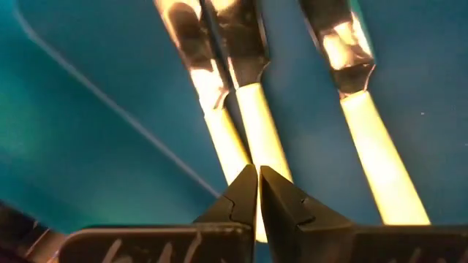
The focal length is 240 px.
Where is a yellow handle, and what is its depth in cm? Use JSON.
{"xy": [398, 201], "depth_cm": 10.5}
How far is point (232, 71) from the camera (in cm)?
10.5
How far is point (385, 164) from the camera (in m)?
0.10
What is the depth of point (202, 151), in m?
0.14
